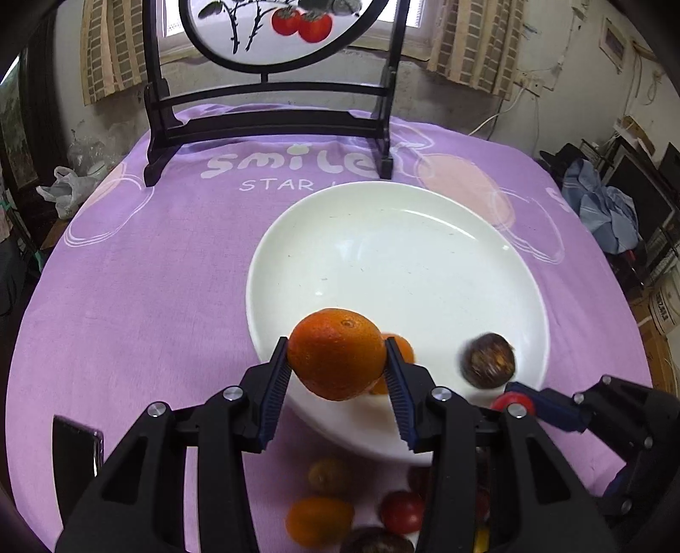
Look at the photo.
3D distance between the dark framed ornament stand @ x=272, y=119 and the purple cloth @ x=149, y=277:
27 centimetres
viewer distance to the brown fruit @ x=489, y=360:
16 centimetres
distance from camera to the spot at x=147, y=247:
22 centimetres
